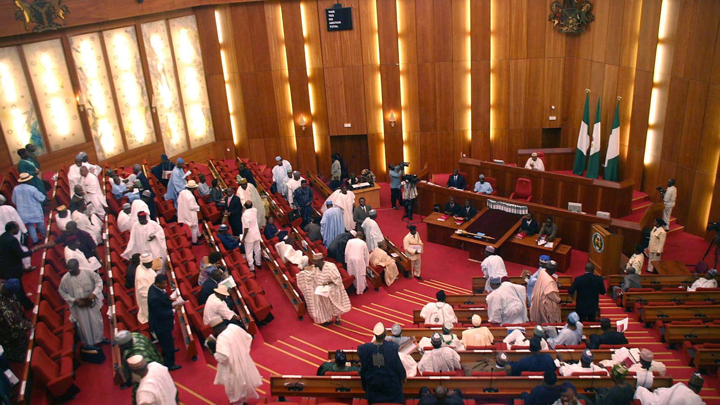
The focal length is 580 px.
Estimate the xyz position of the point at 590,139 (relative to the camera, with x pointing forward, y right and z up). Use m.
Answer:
(14.18, 5.68, 1.55)

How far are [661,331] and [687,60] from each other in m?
6.27

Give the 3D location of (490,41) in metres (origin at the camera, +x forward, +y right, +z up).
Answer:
(15.50, 3.51, 4.34)

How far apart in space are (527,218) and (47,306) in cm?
861

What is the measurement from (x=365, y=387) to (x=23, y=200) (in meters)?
6.25

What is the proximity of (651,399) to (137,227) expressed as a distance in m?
6.92

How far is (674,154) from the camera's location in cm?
1193

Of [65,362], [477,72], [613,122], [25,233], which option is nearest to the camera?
[65,362]

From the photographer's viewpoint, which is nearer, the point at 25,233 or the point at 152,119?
the point at 25,233

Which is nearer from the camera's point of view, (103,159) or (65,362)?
(65,362)

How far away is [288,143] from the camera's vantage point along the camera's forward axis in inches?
657

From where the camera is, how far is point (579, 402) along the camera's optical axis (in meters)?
5.21

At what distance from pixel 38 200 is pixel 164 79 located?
6.82 m

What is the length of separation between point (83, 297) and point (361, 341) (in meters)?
3.69

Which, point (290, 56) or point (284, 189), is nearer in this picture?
point (284, 189)

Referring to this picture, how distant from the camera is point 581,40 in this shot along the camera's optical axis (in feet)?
47.9

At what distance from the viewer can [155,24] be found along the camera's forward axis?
47.6 feet

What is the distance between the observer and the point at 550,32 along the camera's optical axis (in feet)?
49.2

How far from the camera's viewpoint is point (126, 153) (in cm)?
1398

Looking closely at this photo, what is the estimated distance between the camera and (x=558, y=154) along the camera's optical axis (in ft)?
48.4

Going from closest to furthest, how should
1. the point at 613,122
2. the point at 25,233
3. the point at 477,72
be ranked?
the point at 25,233
the point at 613,122
the point at 477,72

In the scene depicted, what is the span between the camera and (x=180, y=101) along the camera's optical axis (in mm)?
15469

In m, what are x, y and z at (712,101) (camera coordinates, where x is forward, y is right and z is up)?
(10.91, 6.67, 1.91)
